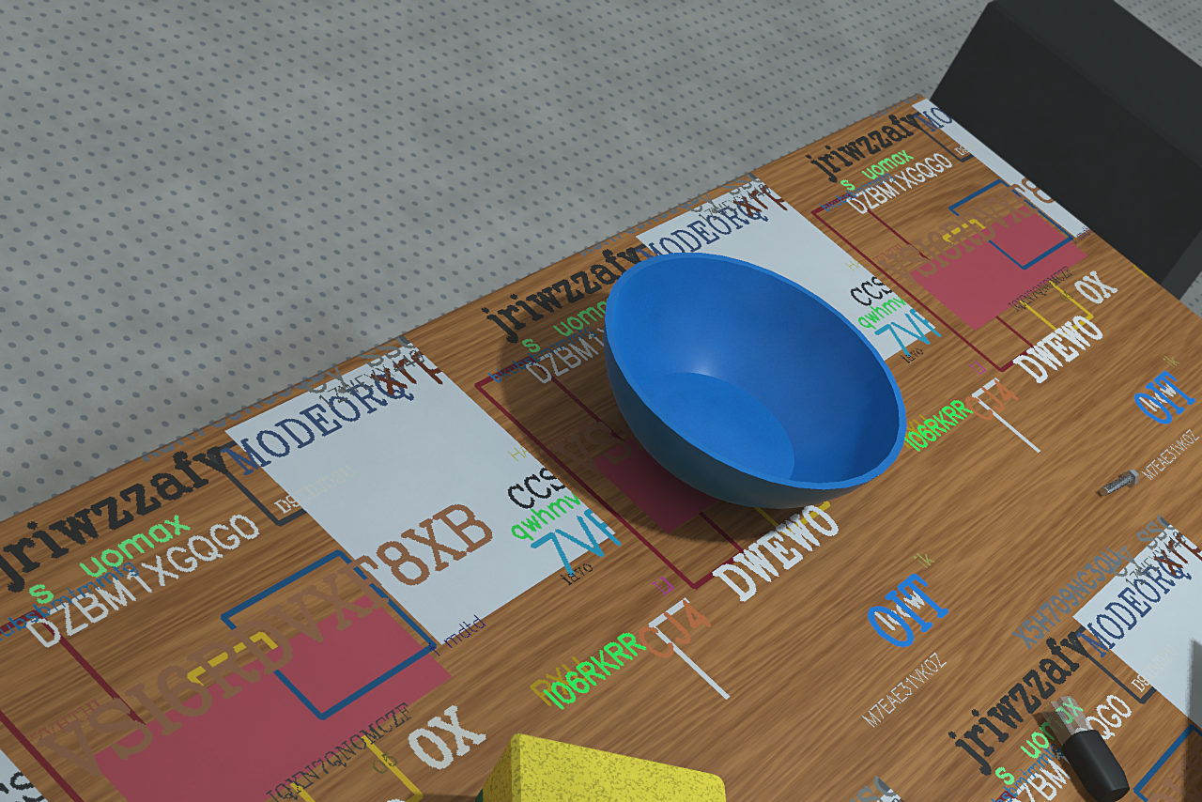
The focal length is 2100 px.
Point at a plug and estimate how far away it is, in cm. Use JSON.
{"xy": [1086, 750], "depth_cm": 73.7}
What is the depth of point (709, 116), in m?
2.169
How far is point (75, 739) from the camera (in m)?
0.592
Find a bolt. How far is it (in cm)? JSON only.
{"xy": [1121, 482], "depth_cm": 87.3}
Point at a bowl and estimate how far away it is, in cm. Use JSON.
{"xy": [748, 382], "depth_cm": 81.9}
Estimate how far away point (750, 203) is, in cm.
92.3
